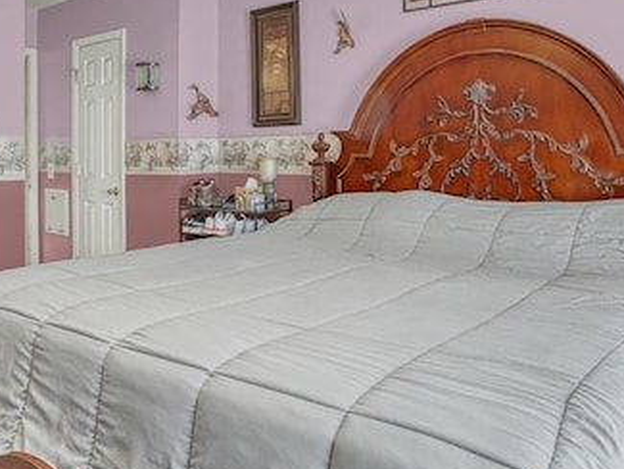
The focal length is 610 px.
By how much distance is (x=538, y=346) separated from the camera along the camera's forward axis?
131 cm

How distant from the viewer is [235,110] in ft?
13.9

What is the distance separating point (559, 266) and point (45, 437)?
1.69 meters

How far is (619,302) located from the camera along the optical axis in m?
1.69

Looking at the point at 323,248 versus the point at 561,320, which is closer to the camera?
the point at 561,320

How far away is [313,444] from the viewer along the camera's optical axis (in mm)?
1029

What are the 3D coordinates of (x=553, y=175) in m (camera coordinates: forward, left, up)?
(2.78, -1.12, 0.27)

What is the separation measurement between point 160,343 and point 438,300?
0.78m

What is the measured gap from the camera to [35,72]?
17.4ft

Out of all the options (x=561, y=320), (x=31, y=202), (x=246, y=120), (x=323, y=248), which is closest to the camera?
(x=561, y=320)

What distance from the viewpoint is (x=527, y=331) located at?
143 cm

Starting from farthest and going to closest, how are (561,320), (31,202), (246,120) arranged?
(31,202)
(246,120)
(561,320)

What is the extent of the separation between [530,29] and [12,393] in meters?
2.54

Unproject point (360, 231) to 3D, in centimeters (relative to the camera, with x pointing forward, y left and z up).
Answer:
(280, -22, 2)

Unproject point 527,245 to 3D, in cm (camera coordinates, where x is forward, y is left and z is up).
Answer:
(232, -82, -3)

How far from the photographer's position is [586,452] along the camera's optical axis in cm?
94

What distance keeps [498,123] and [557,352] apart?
187 cm

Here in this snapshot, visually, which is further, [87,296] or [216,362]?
[87,296]

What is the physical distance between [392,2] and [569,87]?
1143 millimetres

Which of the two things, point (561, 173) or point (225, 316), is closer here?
point (225, 316)

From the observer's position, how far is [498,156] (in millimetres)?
2935

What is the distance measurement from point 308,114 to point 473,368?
9.30 feet

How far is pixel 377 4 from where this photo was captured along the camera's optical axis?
3.39m
